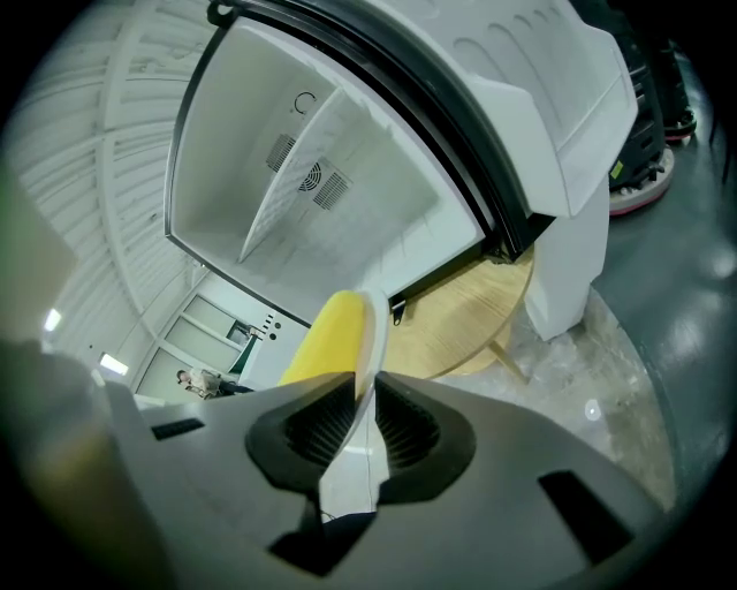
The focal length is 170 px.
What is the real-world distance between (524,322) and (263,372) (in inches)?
106.57

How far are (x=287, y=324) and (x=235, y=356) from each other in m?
2.735

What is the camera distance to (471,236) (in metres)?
0.216

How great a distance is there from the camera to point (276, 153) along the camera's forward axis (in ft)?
0.996

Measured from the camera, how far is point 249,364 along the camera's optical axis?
2.044 metres

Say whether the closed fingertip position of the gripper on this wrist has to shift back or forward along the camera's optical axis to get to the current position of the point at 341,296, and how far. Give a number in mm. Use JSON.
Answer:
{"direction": "forward", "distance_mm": 39}

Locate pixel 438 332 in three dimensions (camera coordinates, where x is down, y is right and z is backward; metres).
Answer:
(0.061, 0.106, -0.249)

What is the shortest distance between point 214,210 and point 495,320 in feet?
1.857

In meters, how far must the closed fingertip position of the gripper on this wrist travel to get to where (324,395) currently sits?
0.033

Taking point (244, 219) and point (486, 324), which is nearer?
point (486, 324)

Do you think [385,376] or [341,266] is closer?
[385,376]

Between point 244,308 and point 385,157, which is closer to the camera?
point 385,157

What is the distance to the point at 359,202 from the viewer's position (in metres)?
0.385

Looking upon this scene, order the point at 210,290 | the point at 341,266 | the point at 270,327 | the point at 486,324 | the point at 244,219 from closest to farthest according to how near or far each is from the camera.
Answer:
1. the point at 486,324
2. the point at 244,219
3. the point at 341,266
4. the point at 270,327
5. the point at 210,290

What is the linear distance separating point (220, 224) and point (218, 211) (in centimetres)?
3.3

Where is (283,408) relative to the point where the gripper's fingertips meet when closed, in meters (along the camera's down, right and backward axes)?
(-0.005, -0.028, 0.047)

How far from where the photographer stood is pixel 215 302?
370.6 centimetres

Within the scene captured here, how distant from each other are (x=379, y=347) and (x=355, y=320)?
1.12 inches

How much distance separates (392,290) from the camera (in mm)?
302

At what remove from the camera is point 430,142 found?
13.8 centimetres

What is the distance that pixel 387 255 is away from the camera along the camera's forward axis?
1.243 ft

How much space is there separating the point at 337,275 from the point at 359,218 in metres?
0.188

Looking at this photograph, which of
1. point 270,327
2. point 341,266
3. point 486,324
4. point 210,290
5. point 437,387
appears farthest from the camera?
point 210,290

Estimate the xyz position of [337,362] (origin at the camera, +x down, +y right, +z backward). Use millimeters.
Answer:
(51, -22, -120)

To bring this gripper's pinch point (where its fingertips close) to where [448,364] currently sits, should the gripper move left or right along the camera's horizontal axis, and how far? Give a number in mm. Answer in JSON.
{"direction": "right", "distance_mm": 113}

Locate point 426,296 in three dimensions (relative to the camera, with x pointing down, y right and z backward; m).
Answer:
(0.009, 0.106, -0.304)

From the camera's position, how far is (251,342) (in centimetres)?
354.0
